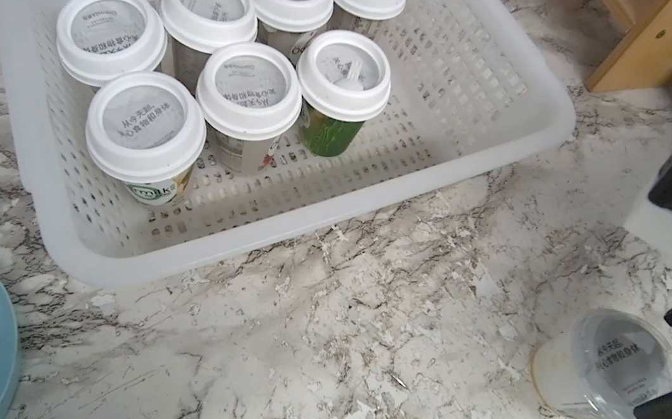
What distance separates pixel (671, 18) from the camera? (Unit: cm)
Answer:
Approximately 45.1 cm
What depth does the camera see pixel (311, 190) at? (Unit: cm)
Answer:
Approximately 36.1 cm
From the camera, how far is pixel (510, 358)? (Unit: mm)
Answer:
Approximately 341 mm
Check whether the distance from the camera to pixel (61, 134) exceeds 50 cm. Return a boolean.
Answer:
False
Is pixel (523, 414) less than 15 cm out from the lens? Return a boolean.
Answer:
False
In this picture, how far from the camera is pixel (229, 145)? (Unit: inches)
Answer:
Approximately 11.3 in
